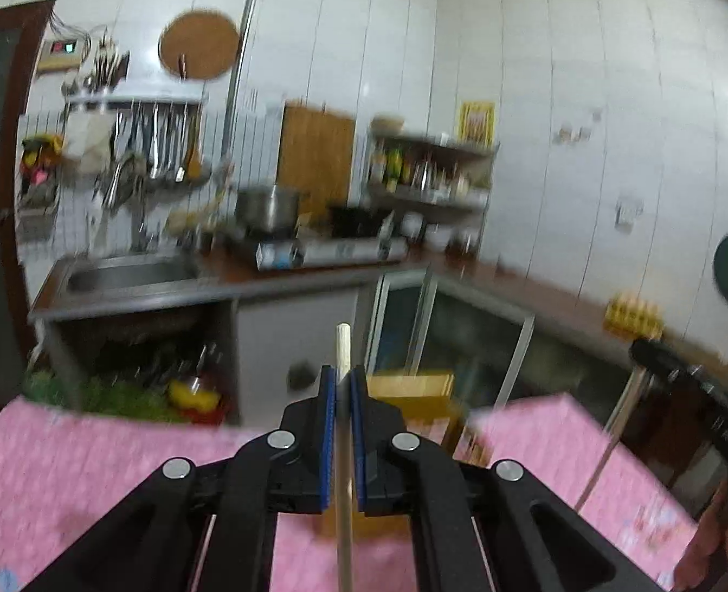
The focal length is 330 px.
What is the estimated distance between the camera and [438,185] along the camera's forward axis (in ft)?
5.767

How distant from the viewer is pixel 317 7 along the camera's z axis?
124.1 cm

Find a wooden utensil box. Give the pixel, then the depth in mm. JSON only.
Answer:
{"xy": [413, 399], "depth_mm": 312}

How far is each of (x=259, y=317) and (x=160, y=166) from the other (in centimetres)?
70.5

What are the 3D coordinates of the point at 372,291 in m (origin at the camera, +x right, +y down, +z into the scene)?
(0.033, -0.019, 1.343)

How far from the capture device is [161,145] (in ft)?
3.348

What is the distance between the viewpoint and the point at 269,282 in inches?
39.10

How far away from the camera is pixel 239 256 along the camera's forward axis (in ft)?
3.796

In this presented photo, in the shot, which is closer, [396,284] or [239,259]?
[239,259]

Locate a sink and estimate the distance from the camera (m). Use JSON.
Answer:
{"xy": [131, 274], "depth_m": 0.893}

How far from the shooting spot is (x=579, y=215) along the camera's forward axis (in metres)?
1.438

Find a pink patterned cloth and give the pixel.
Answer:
(71, 480)

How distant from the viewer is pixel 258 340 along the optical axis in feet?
3.540

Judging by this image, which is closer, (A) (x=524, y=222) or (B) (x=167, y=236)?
(B) (x=167, y=236)

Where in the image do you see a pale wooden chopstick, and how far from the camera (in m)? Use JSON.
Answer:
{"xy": [343, 491], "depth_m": 0.096}

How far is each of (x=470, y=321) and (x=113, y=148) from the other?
162.6 cm

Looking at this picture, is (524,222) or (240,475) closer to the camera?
(240,475)

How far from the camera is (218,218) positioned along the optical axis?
1.333 m

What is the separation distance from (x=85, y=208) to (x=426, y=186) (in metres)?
1.637

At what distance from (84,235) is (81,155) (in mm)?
358

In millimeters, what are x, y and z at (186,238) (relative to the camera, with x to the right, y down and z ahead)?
(-710, -231, 1197)
